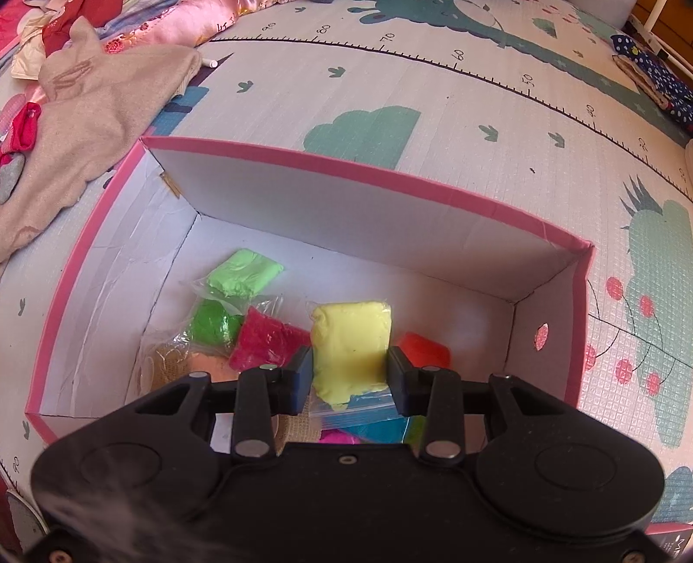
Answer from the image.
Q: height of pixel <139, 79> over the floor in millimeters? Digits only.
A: 50
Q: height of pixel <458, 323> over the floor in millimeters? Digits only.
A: 0
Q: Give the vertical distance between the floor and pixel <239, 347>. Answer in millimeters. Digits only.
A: 31
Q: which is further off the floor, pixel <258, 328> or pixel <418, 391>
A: pixel <418, 391>
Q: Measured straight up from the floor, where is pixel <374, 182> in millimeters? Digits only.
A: 101
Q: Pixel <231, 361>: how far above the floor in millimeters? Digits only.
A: 29
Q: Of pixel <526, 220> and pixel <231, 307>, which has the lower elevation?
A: pixel <231, 307>
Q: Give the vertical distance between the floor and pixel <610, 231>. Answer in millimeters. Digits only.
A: 0
